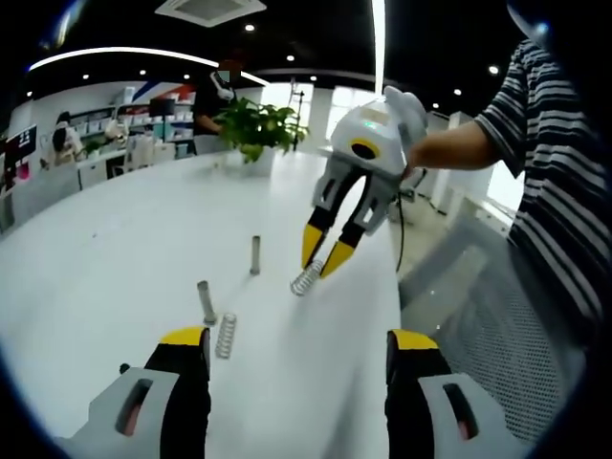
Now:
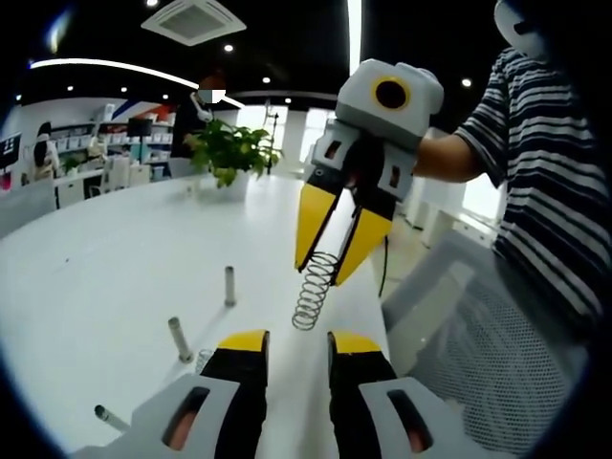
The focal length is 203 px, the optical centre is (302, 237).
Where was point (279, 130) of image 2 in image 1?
[305, 108]
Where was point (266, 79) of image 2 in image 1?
[290, 57]
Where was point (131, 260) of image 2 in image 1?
[159, 232]
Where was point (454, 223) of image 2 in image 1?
[477, 211]
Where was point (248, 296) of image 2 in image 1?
[271, 266]
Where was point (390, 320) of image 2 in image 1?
[405, 299]
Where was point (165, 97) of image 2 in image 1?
[187, 76]
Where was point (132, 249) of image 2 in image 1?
[159, 221]
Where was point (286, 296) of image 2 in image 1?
hidden
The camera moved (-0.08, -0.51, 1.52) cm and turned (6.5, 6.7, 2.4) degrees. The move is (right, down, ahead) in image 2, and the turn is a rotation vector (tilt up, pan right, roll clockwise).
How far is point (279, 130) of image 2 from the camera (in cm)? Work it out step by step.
Same point in image 1: (305, 108)
Lens distortion: too large to triangulate
Depth ≈ 449.6 cm
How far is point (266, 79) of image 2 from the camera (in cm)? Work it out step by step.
Same point in image 1: (290, 57)
Lens distortion: too large to triangulate
Depth ≈ 343.9 cm
